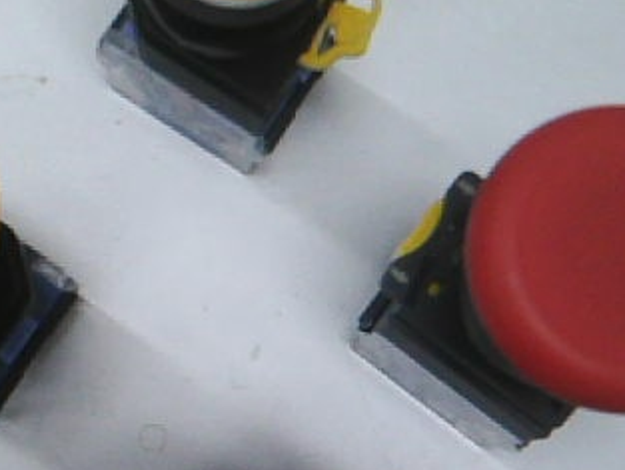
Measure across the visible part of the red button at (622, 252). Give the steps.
True size ≈ 3.8 cm
Edge pixels: (622, 107), (622, 411)
Size in pixels = 411 − 107 = 304 px
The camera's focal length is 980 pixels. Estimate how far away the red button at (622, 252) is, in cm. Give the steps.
Depth = focal length × true size / size in pixels = 980 × 3.8 / 304 = 12.2 cm
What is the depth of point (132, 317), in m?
0.19
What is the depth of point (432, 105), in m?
0.20
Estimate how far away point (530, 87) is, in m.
0.20
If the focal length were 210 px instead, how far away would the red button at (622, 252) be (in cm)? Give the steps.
Depth = focal length × true size / size in pixels = 210 × 3.8 / 304 = 2.6 cm
